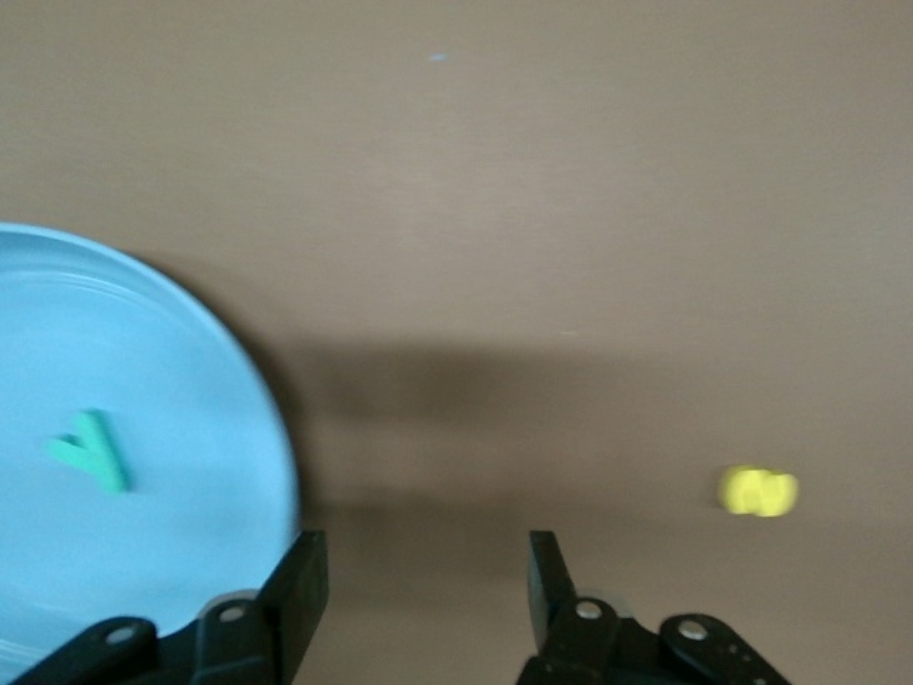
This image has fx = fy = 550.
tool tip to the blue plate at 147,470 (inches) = 5.1
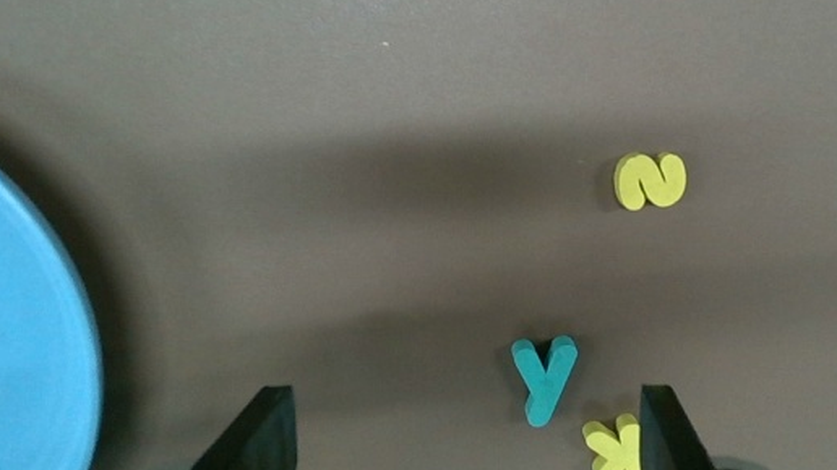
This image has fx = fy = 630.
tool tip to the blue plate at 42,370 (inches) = 6.0
